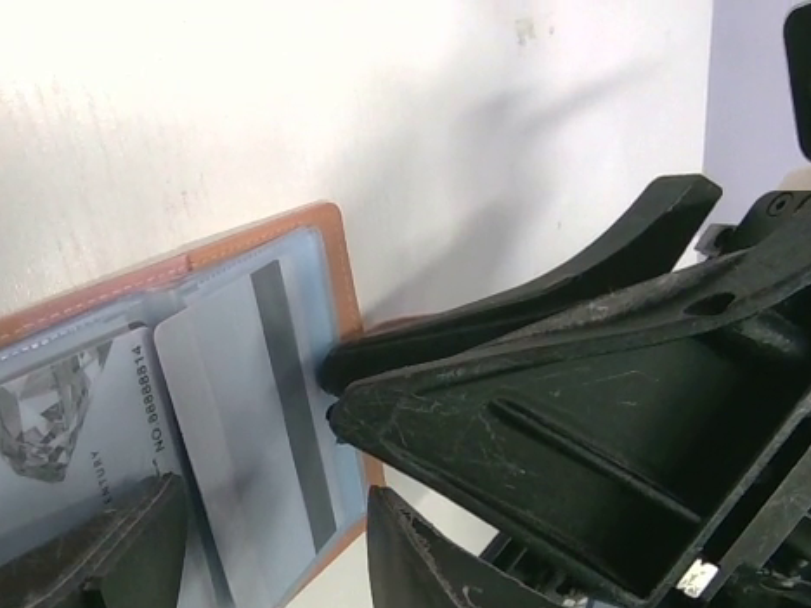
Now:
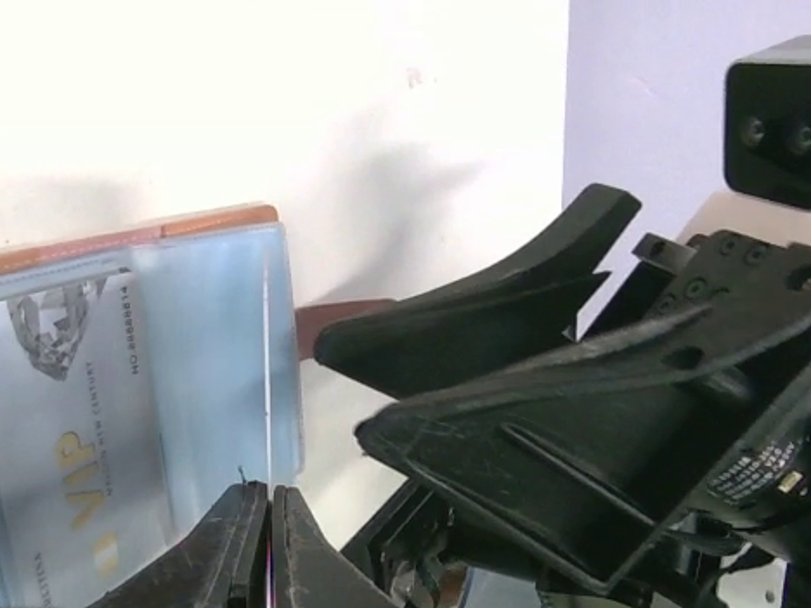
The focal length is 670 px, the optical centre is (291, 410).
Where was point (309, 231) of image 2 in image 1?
[382, 226]
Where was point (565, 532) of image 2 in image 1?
moved
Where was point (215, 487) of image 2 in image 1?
[277, 559]
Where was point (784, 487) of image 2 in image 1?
out of view
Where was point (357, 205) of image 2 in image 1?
[444, 183]
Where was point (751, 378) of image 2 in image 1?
moved
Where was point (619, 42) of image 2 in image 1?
out of view
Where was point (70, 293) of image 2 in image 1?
[61, 371]
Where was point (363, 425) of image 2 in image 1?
moved
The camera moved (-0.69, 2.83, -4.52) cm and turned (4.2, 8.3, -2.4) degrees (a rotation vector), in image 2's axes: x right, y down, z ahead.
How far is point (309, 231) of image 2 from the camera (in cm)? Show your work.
Same point in image 1: (382, 226)
Lens distortion: small
Without the rotation = (382, 226) rotated by (-4.2, -8.3, 2.4) degrees = (290, 281)
Parallax in y = 281 - 231 = 50 px
Pixels from centre = 281 - 410 = -129 px
Depth = (focal length * move down - pixels from centre * move ahead) / parallax = (670 * 2.83 - (-129) * (-4.52)) / 50 = (1896.1 - 583.08) / 50 = 1313.02 / 50 = 26.3 cm
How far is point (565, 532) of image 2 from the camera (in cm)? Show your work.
Same point in image 1: it moved, so can't triangulate
Depth by eye: about 18.2 cm
